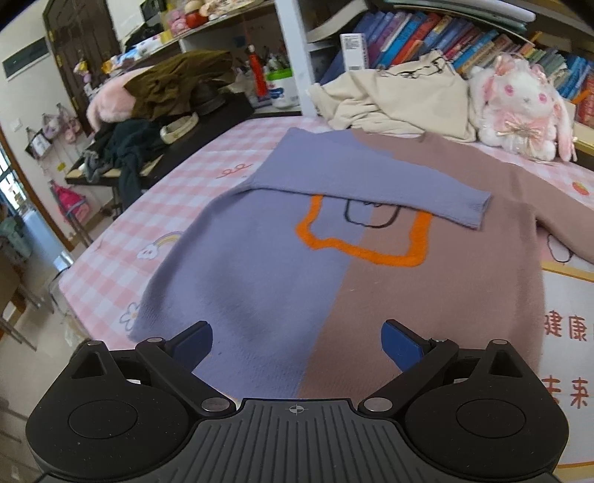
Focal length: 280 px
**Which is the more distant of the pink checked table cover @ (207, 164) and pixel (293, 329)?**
I think the pink checked table cover @ (207, 164).

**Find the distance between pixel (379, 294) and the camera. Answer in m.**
0.217 m from the camera.

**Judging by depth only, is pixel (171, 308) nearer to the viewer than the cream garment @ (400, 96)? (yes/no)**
Yes

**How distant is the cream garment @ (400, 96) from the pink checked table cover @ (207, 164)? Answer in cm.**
Estimated: 39.0 cm.

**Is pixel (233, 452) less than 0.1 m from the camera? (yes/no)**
Yes

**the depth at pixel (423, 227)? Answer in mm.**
The camera is 260 mm from pixel (423, 227).

